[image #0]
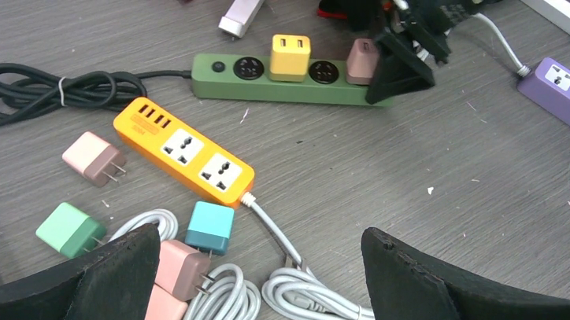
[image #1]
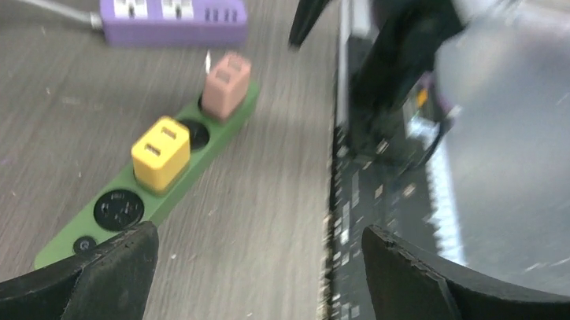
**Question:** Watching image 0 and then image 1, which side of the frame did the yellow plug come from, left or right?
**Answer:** Right

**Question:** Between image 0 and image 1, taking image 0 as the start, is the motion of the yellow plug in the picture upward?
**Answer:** No

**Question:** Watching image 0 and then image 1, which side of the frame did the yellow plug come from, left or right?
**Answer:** Right

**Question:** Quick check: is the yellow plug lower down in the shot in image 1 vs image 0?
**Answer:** Yes

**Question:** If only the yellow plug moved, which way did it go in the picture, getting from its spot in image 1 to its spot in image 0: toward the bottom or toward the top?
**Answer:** Toward the top

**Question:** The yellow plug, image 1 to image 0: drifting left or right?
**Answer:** Right

